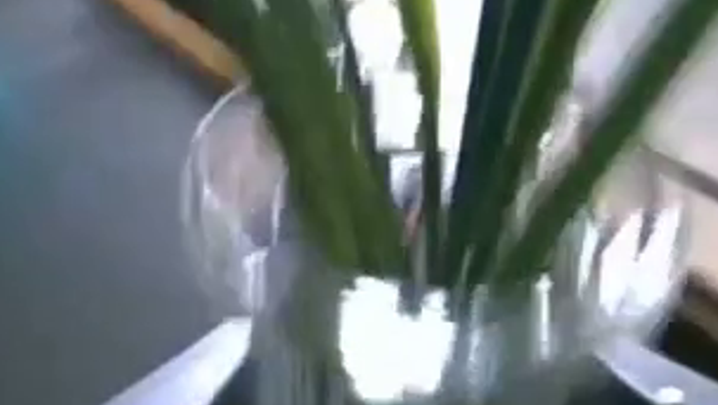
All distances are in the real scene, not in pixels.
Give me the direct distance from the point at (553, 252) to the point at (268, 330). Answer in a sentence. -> distance from the point at (553, 252) to the point at (268, 330) is roughly 3 centimetres
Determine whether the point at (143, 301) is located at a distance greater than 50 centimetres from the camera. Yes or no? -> No
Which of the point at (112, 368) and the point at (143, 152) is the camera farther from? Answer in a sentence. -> Comparing how far the point at (112, 368) and the point at (143, 152) are from the camera, the farther is the point at (143, 152).
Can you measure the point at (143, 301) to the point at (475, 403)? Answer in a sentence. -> Measured in 3D, the distance from the point at (143, 301) to the point at (475, 403) is 19 centimetres.
